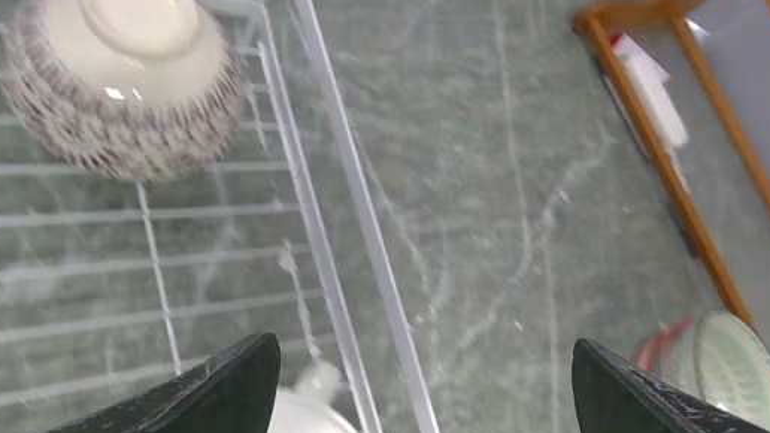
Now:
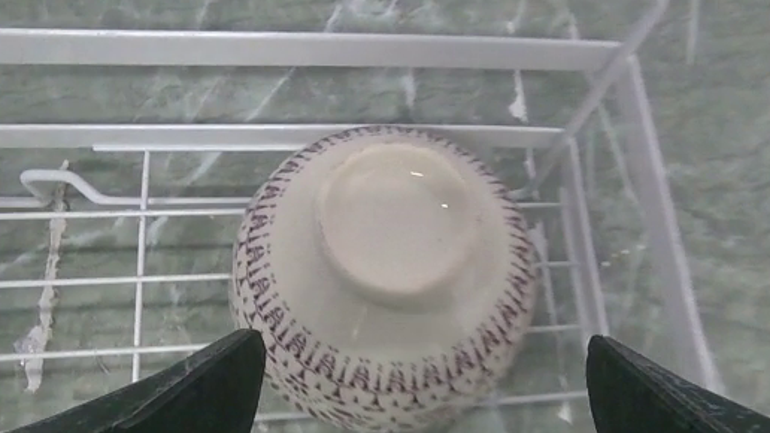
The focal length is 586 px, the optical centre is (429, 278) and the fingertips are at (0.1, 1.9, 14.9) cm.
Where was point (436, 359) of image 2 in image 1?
[176, 105]
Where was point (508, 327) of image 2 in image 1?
[224, 98]
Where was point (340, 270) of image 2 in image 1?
[103, 32]
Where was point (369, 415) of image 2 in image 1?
[130, 154]
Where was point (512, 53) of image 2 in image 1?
out of view
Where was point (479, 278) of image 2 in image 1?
[202, 57]
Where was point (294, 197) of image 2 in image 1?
out of view
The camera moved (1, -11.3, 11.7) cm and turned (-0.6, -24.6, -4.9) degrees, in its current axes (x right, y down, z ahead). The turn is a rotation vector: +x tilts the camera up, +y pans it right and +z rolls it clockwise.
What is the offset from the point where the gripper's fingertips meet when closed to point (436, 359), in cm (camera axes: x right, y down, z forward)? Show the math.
Match in image 1: (176, 105)
Lens distortion: small
Corrected for the turn = (176, 105) rotated by (0.6, 24.6, 4.9) degrees = (456, 103)
Parallax in y = 103 - 359 = -256 px
Pixels from centre = 103 - 278 = -175 px
Depth = (focal length × move down - pixels from centre × move ahead) / parallax = (586 × (-11.3) - (-175) × 11.7) / (-256) = (-6621.8 - (-2047.5)) / (-256) = -4574.3 / (-256) = 17.9 cm
Right of the camera = (x - centre x) × depth / focal length = (436 - 429) × 17.9 / 586 = 0.2 cm
Down from the camera = (y - centre y) × depth / focal length = (359 - 278) × 17.9 / 586 = 2.5 cm
Offset = (right, down, depth) - fingertips = (0.2, 2.5, 17.9) - (0.1, 1.9, 14.9) = (0.1, 0.6, 3.0) cm
Between the fingers? no
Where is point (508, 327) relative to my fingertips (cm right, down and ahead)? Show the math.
Match in image 1: (224, 98)
Lens distortion: small
Corrected for the turn = (224, 98) rotated by (0.6, 24.6, 4.9) degrees = (499, 94)
Parallax in y = 94 - 327 = -233 px
Pixels from centre = 94 - 278 = -184 px
Depth = (focal length × move down - pixels from centre × move ahead) / parallax = (586 × (-11.3) - (-184) × 11.7) / (-233) = (-6621.8 - (-2152.8)) / (-233) = -4469 / (-233) = 19.2 cm
Right of the camera = (x - centre x) × depth / focal length = (508 - 429) × 19.2 / 586 = 2.6 cm
Down from the camera = (y - centre y) × depth / focal length = (327 - 278) × 19.2 / 586 = 1.6 cm
Offset = (right, down, depth) - fingertips = (2.6, 1.6, 19.2) - (0.1, 1.9, 14.9) = (2.5, -0.3, 4.3) cm
Between the fingers? no
